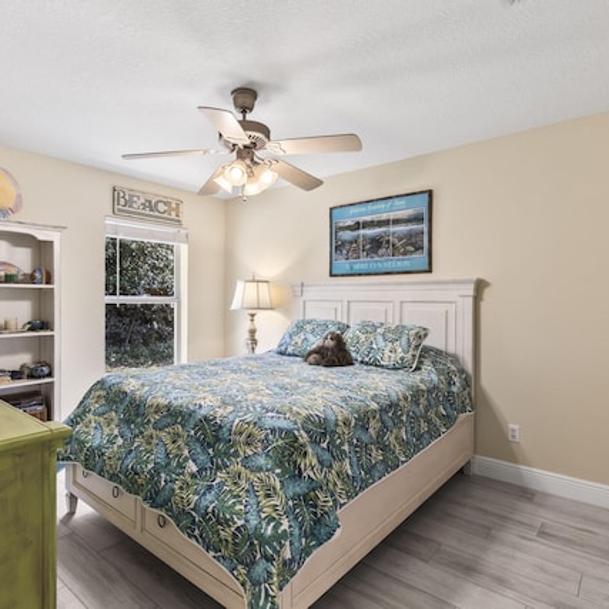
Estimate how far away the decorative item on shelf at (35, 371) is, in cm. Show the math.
Edges: (19, 370), (51, 369)
Actual size ≈ 24.6 cm
Size in the image = √((51 − 19)² + (370 − 369)²) = 32 px
Focal length ≈ 420 px
Distance = focal length × actual size / size in the image = 420 × 24.6 / 32 = 322.9 cm
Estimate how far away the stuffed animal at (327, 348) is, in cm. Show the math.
Edges: (303, 357), (352, 357)
Actual size ≈ 34.6 cm
Size in the image = 352 − 303 = 49 px
Distance = focal length × actual size / size in the image = 420 × 34.6 / 49 = 296.6 cm
